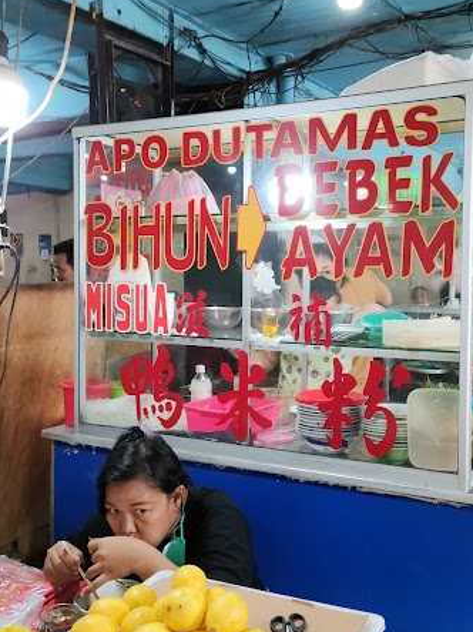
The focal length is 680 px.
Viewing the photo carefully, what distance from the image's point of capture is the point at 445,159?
2330 mm

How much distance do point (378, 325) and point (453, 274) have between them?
0.42m

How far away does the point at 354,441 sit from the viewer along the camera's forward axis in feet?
8.74

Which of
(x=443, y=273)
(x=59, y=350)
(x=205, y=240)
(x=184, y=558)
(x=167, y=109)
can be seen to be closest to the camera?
(x=184, y=558)

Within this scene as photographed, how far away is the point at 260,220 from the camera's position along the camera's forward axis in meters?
2.81

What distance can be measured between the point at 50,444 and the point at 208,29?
3.23 meters

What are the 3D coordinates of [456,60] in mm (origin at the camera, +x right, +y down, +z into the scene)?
(796, -923, 2418)

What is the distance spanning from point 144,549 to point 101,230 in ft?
5.87

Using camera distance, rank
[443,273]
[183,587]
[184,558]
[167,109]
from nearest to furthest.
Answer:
[183,587] → [184,558] → [443,273] → [167,109]

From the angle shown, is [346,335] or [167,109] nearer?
[346,335]

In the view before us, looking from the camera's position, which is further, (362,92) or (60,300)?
(60,300)

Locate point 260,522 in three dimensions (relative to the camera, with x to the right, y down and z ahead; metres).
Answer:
(0.09, 0.80, 2.65)

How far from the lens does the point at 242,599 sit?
50.6 inches

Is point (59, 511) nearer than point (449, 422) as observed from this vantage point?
No

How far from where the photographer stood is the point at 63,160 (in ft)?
31.2

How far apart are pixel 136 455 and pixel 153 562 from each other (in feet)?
1.23

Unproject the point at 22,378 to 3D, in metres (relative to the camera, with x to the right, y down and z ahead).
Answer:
(-1.05, 0.31, 3.41)

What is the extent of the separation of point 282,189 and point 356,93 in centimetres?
47

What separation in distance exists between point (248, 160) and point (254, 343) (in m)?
0.75

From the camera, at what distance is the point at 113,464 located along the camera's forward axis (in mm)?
1994

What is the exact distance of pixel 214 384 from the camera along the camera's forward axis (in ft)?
10.8

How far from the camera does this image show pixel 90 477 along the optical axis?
3067 mm

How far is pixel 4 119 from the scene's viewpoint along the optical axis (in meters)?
2.56
